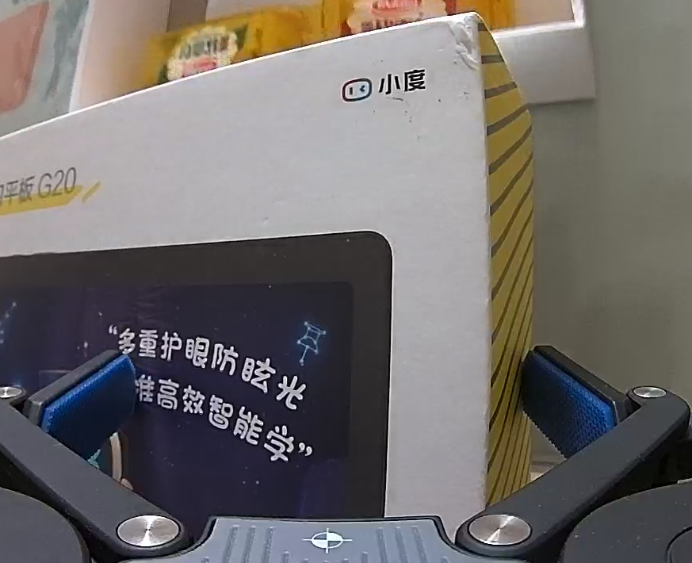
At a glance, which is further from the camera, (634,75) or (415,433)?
(634,75)

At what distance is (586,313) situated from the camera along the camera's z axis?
22.7 centimetres

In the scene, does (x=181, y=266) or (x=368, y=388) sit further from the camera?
(x=181, y=266)

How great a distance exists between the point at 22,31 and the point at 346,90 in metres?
0.456

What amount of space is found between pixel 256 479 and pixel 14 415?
0.178 feet

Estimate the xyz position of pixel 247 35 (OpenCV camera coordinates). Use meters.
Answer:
(-0.045, -0.112, 0.252)

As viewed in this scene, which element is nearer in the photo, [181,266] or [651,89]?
[181,266]

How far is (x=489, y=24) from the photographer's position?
0.207 meters

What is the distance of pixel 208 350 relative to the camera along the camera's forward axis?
12.6cm

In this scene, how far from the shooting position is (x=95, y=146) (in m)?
0.149

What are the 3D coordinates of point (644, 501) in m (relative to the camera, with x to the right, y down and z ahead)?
(0.035, 0.027, 0.060)

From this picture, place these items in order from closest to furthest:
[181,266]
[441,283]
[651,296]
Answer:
1. [441,283]
2. [181,266]
3. [651,296]

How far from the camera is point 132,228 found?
139 millimetres

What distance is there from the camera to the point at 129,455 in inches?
5.34

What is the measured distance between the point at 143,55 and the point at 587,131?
9.71 inches

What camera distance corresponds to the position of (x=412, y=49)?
109 mm

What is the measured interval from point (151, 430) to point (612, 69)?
8.83 inches

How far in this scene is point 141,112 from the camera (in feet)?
0.465

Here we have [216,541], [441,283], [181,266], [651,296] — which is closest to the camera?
[216,541]

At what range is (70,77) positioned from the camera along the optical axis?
1.263ft

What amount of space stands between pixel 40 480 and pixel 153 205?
8.4 centimetres

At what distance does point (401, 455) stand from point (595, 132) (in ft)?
0.594

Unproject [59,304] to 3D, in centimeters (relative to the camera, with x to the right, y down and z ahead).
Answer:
(-7.8, 0.8, 15.0)
